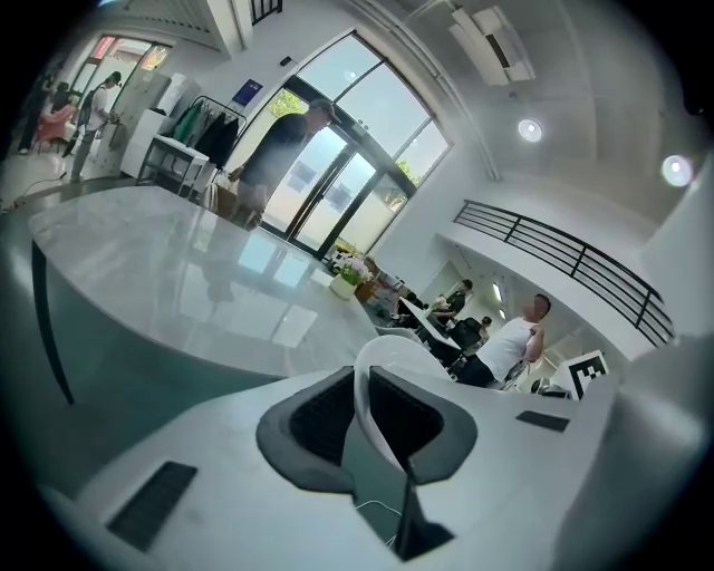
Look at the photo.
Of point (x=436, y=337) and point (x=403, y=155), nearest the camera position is point (x=436, y=337).
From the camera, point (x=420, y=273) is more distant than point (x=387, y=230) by 2.7 feet.
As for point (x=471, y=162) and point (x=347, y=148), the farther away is point (x=471, y=162).
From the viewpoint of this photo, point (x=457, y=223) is 12.9 feet away.
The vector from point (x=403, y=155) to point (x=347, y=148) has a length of 4.2 feet.
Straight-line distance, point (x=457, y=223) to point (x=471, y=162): 5.9 feet.
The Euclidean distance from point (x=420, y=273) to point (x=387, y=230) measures 5.4 feet.
